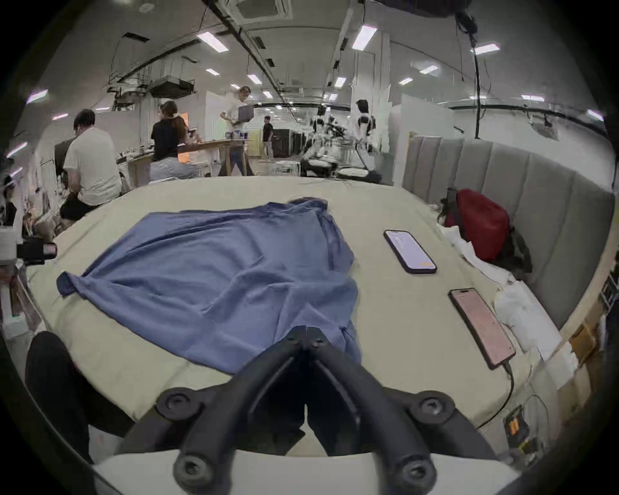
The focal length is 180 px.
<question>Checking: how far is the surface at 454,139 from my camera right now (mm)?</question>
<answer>513</answer>
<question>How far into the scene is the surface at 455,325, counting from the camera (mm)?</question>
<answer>204</answer>
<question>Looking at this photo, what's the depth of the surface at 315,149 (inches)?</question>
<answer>133.2</answer>
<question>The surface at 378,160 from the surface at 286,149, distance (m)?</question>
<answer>4.849</answer>
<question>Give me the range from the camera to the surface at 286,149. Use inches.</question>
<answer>266.7</answer>
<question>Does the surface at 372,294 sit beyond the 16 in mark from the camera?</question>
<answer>No.</answer>
